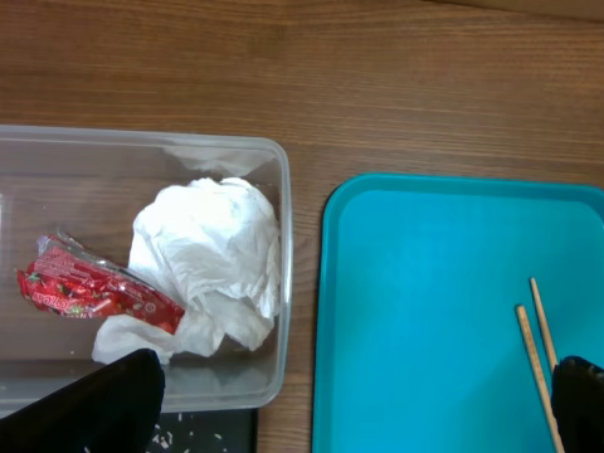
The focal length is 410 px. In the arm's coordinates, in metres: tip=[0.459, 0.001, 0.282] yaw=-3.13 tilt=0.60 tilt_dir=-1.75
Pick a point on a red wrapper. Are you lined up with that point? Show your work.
Red wrapper: pixel (77, 285)
Where the gripper would land, going straight down: (319, 306)
Error right in the image: about -0.194 m
Error up in the image: about 0.017 m
Image right, in the arm's axes = (cos(yaw), sin(yaw)) = (cos(-3.13), sin(-3.13)) = (-1.000, -0.012)
Image up, in the arm's axes = (-sin(yaw), cos(yaw)) = (0.012, -1.000)
Move = error right * image right + error up * image up = -0.194 * (-1.000, -0.012) + 0.017 * (0.012, -1.000) = (0.194, -0.015) m
Target = tip + move = (0.459, 0.001) + (0.194, -0.015) = (0.653, -0.014) m
Distance to move = sqrt(0.194^2 + (-0.015)^2) = 0.195 m
Lined up (within 0.02 m)? 0.195 >= 0.02, so no
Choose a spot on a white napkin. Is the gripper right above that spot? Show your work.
White napkin: pixel (205, 240)
Where the gripper would land, going straight down: (319, 306)
Error right in the image: about -0.097 m
Error up in the image: about 0.055 m
Image right, in the arm's axes = (cos(yaw), sin(yaw)) = (cos(-3.13), sin(-3.13)) = (-1.000, -0.012)
Image up, in the arm's axes = (-sin(yaw), cos(yaw)) = (0.012, -1.000)
Move = error right * image right + error up * image up = -0.097 * (-1.000, -0.012) + 0.055 * (0.012, -1.000) = (0.098, -0.054) m
Target = tip + move = (0.459, 0.001) + (0.098, -0.054) = (0.557, -0.053) m
Distance to move = sqrt(0.098^2 + (-0.054)^2) = 0.112 m
Lined up (within 0.02 m)? 0.112 >= 0.02, so no
